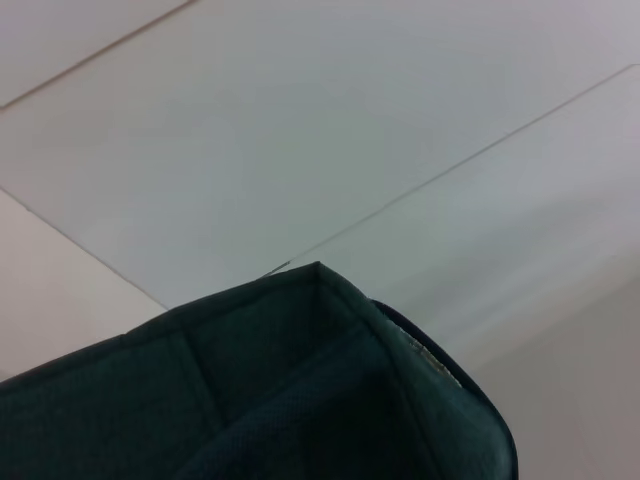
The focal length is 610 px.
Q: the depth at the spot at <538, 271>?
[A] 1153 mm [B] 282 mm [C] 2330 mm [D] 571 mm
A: A
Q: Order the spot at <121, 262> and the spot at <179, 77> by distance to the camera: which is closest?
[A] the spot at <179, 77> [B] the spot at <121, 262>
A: A
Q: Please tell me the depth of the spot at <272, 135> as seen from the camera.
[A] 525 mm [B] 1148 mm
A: A
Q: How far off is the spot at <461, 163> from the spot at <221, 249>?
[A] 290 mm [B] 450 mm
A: A
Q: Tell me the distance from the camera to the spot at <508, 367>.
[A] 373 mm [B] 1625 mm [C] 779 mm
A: B
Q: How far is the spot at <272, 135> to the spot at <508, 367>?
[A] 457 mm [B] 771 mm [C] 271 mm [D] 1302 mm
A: D
